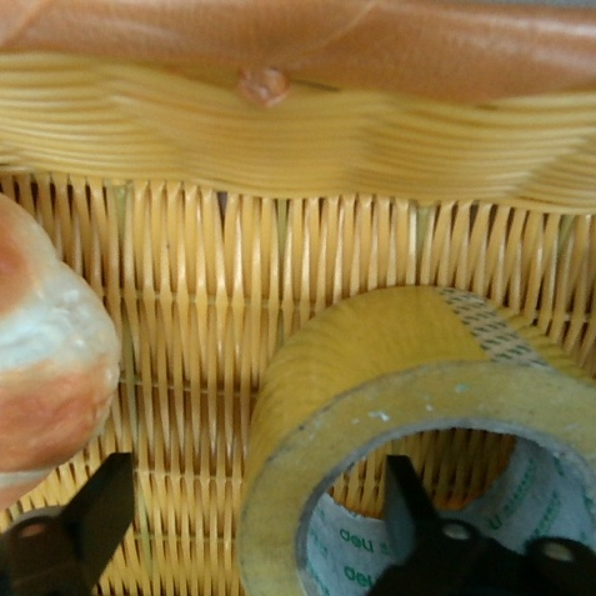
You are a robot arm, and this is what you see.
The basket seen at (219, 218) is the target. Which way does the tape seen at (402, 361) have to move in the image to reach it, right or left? left
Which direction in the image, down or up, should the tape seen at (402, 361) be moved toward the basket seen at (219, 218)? up
